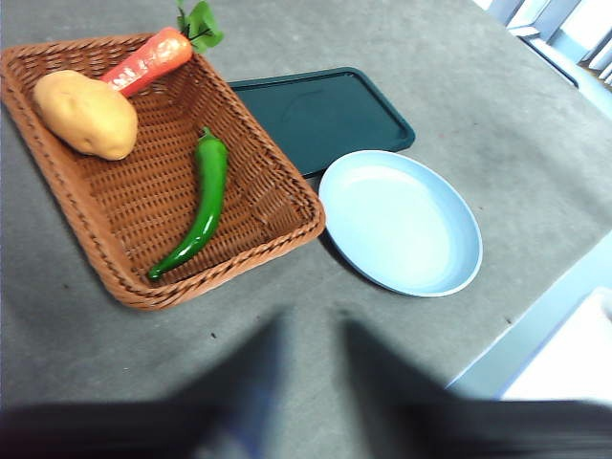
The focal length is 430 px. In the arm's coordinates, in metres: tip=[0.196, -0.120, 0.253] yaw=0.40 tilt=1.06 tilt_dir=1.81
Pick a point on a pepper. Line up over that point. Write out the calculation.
Pepper: at (202, 196)
Where the gripper would land: below the image
Error right in the image ≈ -0.050 m
Error up in the image ≈ 0.222 m
Image right, in the arm's axes = (cos(yaw), sin(yaw)) = (cos(0.40), sin(0.40)) = (0.921, 0.389)
Image up, in the arm's axes = (-sin(yaw), cos(yaw)) = (-0.389, 0.921)
Move = error right · image right + error up · image up = -0.050 · (0.921, 0.389) + 0.222 · (-0.389, 0.921) = (-0.132, 0.185) m
New position = tip + move = (0.196, -0.120) + (-0.132, 0.185) = (0.064, 0.065) m
Distance to move = √((-0.132)² + 0.185²) = 0.227 m
Lined up to begin with (within 0.02 m)? 0.227 ≥ 0.02, so no
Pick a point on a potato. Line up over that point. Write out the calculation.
Potato: at (86, 113)
Where the gripper would land: below the image
Error right in the image ≈ -0.153 m
Error up in the image ≈ 0.254 m
Image right, in the arm's axes = (cos(yaw), sin(yaw)) = (cos(0.40), sin(0.40)) = (0.921, 0.389)
Image up, in the arm's axes = (-sin(yaw), cos(yaw)) = (-0.389, 0.921)
Move = error right · image right + error up · image up = -0.153 · (0.921, 0.389) + 0.254 · (-0.389, 0.921) = (-0.240, 0.174) m
New position = tip + move = (0.196, -0.120) + (-0.240, 0.174) = (-0.044, 0.054) m
Distance to move = √((-0.240)² + 0.174²) = 0.296 m
Lined up to begin with (within 0.02 m)? 0.296 ≥ 0.02, so no
